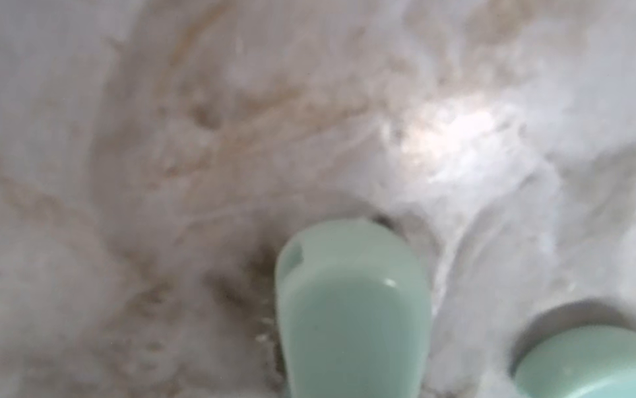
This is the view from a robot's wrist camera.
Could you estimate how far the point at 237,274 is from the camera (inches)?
Roughly 2.6 inches from the viewpoint.
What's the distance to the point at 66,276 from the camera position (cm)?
That's 6.0 centimeters.
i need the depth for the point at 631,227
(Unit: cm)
The point at 631,227 sits about 7.2 centimeters away.
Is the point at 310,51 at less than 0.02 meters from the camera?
No.
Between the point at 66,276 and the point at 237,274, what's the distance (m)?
Around 0.025 meters.
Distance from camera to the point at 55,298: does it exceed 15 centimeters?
No.
